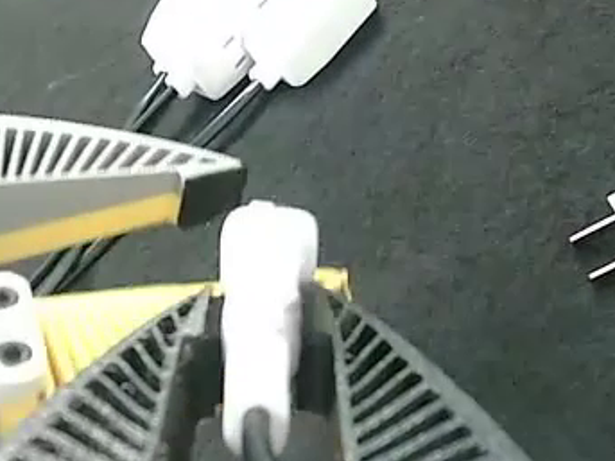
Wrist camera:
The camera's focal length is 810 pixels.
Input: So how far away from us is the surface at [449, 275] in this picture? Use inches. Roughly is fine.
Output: 9 in
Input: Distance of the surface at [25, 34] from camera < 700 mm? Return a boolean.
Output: true
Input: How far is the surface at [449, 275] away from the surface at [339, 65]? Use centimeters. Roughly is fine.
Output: 9 cm
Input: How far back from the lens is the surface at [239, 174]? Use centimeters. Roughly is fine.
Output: 19 cm
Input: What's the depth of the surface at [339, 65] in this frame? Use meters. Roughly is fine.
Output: 0.29 m
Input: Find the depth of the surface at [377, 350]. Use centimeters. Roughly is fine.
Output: 11 cm
